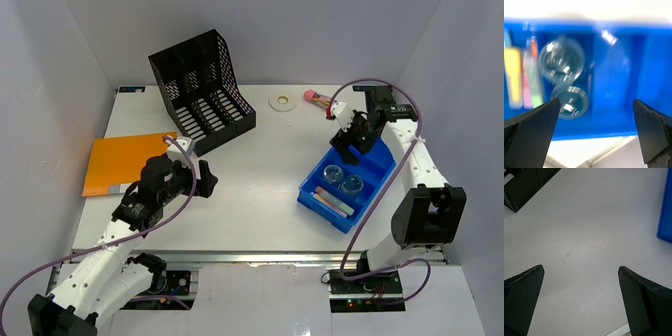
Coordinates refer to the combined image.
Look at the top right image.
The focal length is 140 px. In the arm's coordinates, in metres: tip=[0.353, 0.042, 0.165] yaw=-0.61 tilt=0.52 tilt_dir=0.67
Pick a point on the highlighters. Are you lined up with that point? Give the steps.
Highlighters: at (512, 77)
Going straight down, the gripper lands at: (587, 67)
Gap right in the picture ≈ -0.134 m
Gap up in the picture ≈ -0.004 m
Picture right, in the arm's axes = (cos(yaw), sin(yaw)) = (cos(-0.61), sin(-0.61)) = (0.820, -0.573)
Picture up, in the arm's axes = (-sin(yaw), cos(yaw)) = (0.573, 0.820)
Move = gap right × picture right + gap up × picture up = -0.134 × (0.820, -0.573) + (-0.004) × (0.573, 0.820) = (-0.112, 0.074) m
Goal = tip + move = (0.353, 0.042) + (-0.112, 0.074) = (0.241, 0.116) m
Length of the move = √((-0.112)² + 0.074²) = 0.134 m
Lined up (within 0.02 m)? 0.134 ≥ 0.02, so no
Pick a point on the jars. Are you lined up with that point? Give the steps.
Jars: at (561, 59)
Going straight down, the gripper lands at: (587, 67)
Gap right in the picture ≈ -0.042 m
Gap up in the picture ≈ 0.032 m
Picture right, in the arm's axes = (cos(yaw), sin(yaw)) = (cos(-0.61), sin(-0.61)) = (0.820, -0.573)
Picture up, in the arm's axes = (-sin(yaw), cos(yaw)) = (0.573, 0.820)
Move = gap right × picture right + gap up × picture up = -0.042 × (0.820, -0.573) + 0.032 × (0.573, 0.820) = (-0.016, 0.050) m
Goal = tip + move = (0.353, 0.042) + (-0.016, 0.050) = (0.337, 0.092) m
Length of the move = √((-0.016)² + 0.050²) = 0.052 m
Lined up (within 0.02 m)? 0.052 ≥ 0.02, so no
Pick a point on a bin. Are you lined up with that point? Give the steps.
Bin: at (658, 63)
Going straight down, the gripper lands at: (587, 67)
Gap right in the picture ≈ 0.154 m
Gap up in the picture ≈ 0.005 m
Picture right, in the arm's axes = (cos(yaw), sin(yaw)) = (cos(-0.61), sin(-0.61)) = (0.820, -0.573)
Picture up, in the arm's axes = (-sin(yaw), cos(yaw)) = (0.573, 0.820)
Move = gap right × picture right + gap up × picture up = 0.154 × (0.820, -0.573) + 0.005 × (0.573, 0.820) = (0.129, -0.084) m
Goal = tip + move = (0.353, 0.042) + (0.129, -0.084) = (0.482, -0.042) m
Length of the move = √(0.129² + (-0.084)²) = 0.154 m
Lined up (within 0.02 m)? 0.154 ≥ 0.02, so no
